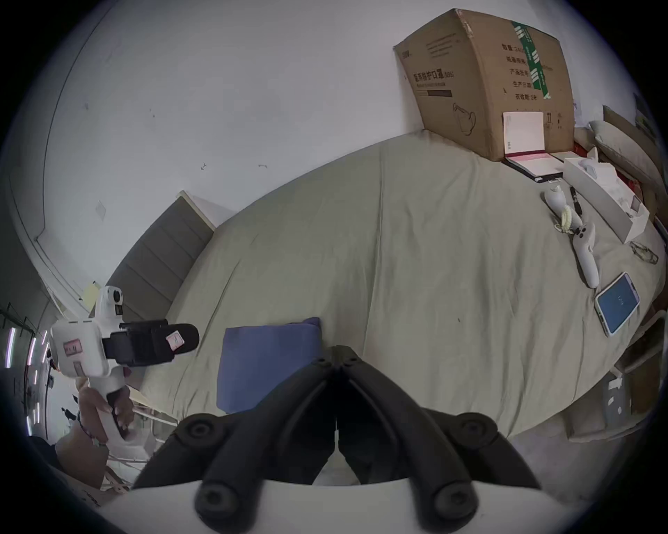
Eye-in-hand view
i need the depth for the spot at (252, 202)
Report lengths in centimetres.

Roughly 116.8 centimetres

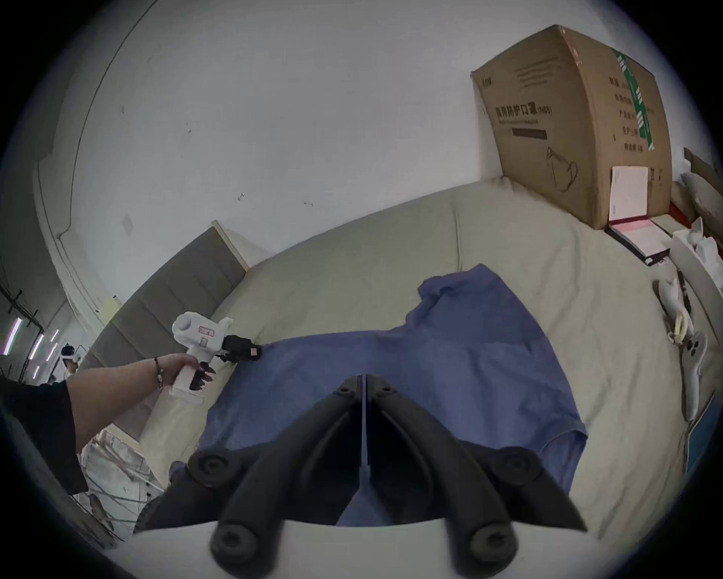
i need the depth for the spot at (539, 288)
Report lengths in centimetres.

Roughly 27.8 centimetres

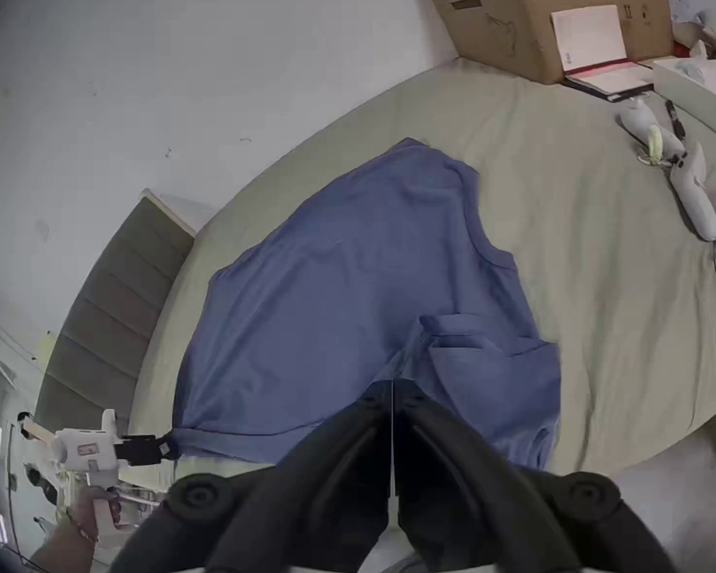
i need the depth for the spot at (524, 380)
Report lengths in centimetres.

Roughly 18.6 centimetres

